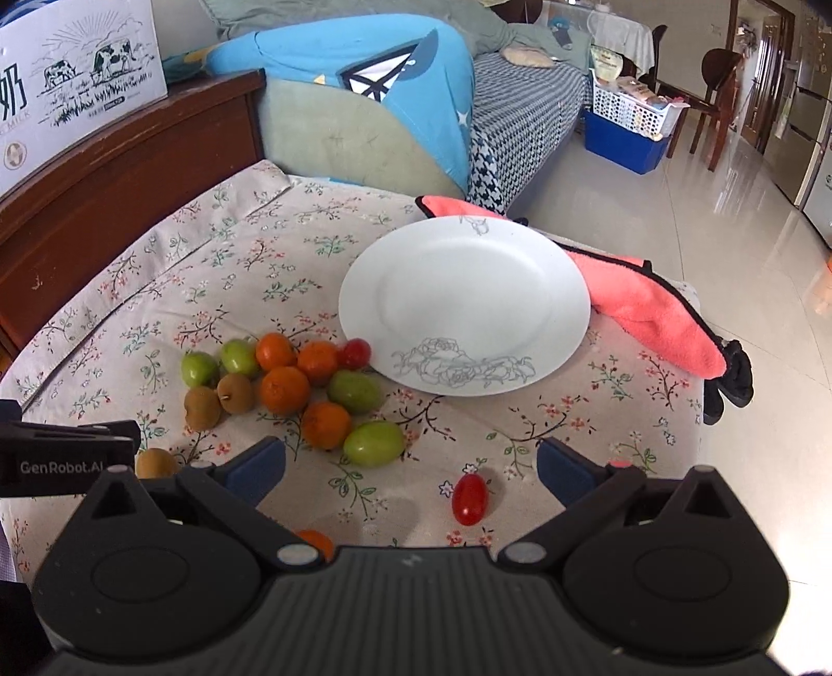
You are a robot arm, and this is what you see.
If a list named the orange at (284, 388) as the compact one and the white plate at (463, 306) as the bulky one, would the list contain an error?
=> no
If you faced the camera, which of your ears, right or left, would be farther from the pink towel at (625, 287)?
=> right
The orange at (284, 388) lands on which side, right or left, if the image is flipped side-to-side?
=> right
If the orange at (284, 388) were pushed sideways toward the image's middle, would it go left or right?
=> right
